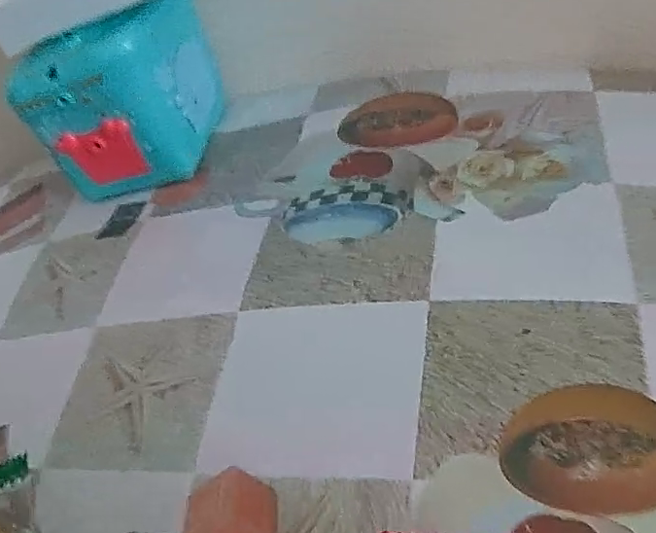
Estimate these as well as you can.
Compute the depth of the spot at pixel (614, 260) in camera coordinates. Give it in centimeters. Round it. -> 19 cm.
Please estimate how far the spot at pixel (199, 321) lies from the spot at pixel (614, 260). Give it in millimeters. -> 146 mm.
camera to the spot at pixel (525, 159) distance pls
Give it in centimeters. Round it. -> 23 cm.
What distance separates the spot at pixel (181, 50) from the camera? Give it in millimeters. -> 263 mm.
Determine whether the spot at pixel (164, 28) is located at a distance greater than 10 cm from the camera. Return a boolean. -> True
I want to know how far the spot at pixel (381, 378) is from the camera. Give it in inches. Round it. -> 7 in.
